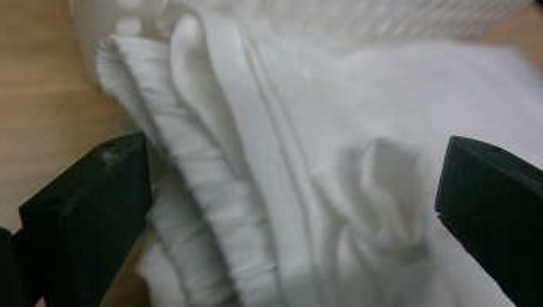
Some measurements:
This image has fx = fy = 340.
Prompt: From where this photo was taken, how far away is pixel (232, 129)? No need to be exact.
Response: 10 centimeters.

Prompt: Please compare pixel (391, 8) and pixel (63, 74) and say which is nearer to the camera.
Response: Pixel (63, 74).

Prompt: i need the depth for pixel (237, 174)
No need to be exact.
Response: 10 centimeters.

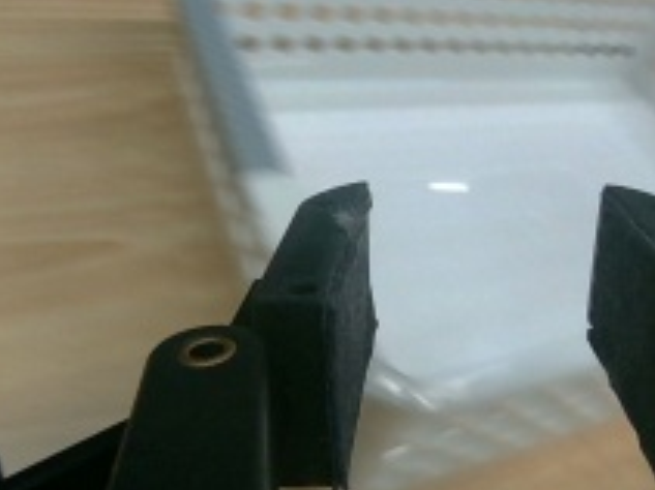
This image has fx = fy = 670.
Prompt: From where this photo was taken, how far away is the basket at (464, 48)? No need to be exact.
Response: 33 centimeters.

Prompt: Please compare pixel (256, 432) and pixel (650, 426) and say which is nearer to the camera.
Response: Pixel (256, 432).

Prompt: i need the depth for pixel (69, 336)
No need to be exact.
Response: 21 centimeters.

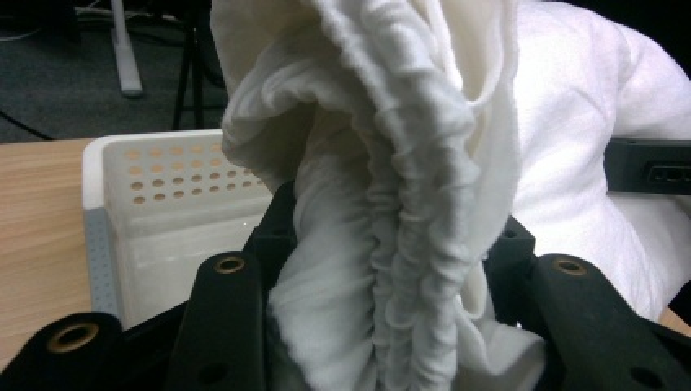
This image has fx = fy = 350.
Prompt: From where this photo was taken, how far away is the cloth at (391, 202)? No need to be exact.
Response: 7 centimeters.

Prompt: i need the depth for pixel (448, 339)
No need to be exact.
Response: 6 centimeters.

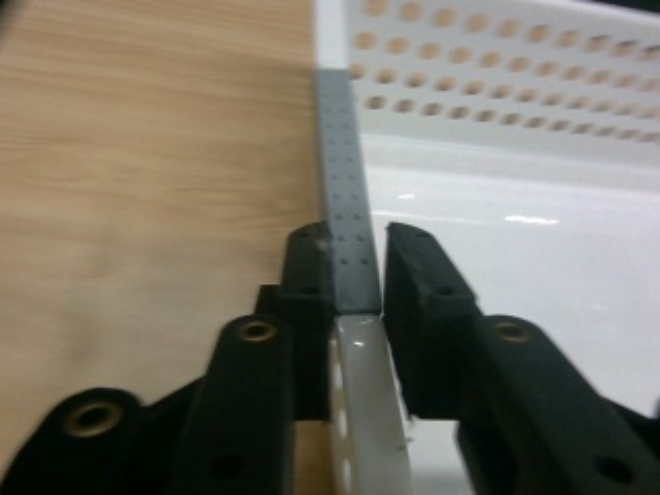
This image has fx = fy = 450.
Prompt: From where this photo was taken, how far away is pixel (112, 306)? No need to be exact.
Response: 17 centimeters.

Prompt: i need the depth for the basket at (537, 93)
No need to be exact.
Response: 22 centimeters.

